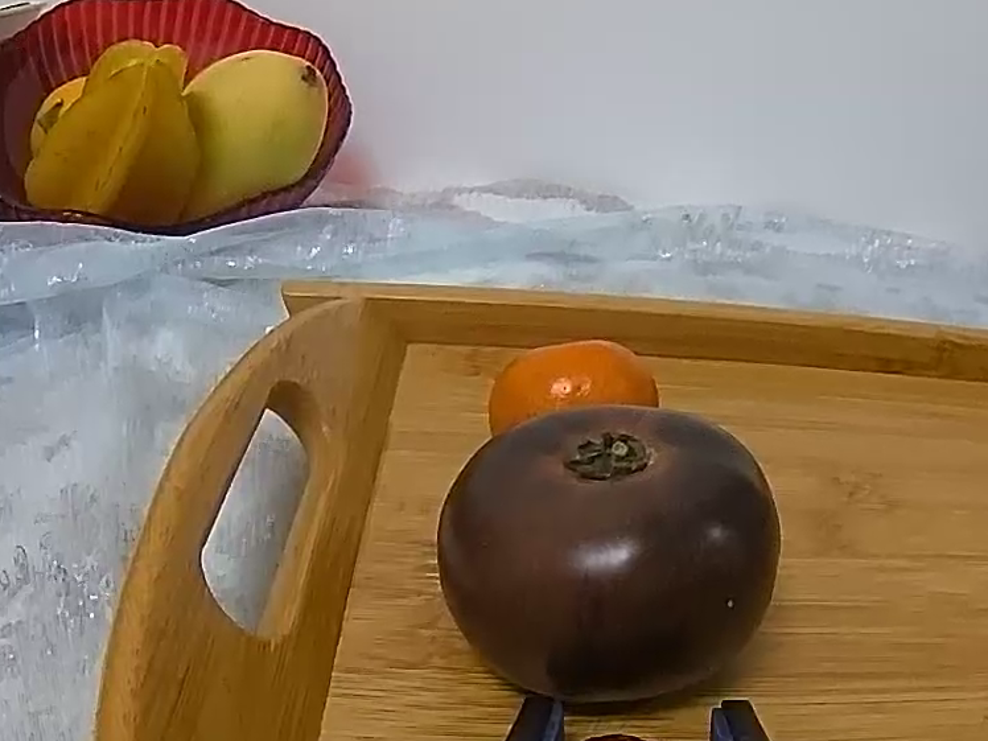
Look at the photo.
What width must the gripper clear to close on the dark brown round fruit seen at <608, 548>? About 62mm
Pick the farther one: the dark brown round fruit seen at <608, 548> or the red basket. The red basket
Give the 3D distance separating the dark brown round fruit seen at <608, 548> and the red basket seen at <5, 83>. About 468mm
